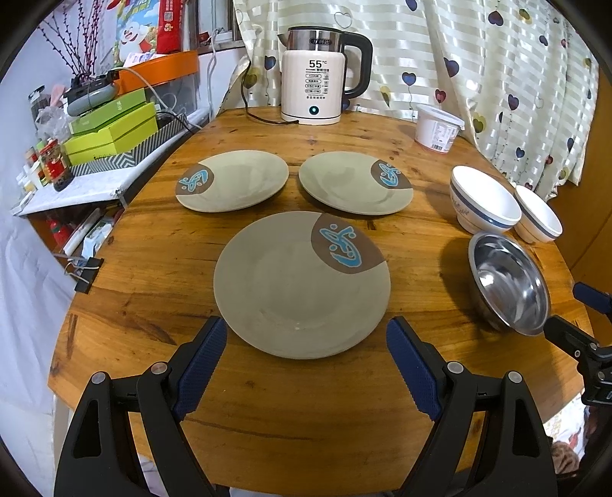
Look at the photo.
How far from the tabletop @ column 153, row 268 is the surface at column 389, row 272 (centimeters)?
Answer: 23.9 centimeters
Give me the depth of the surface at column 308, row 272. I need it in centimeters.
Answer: 20.9 centimeters
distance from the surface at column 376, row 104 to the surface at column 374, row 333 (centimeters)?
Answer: 66.2 centimeters
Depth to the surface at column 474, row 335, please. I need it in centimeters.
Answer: 17.0 centimeters
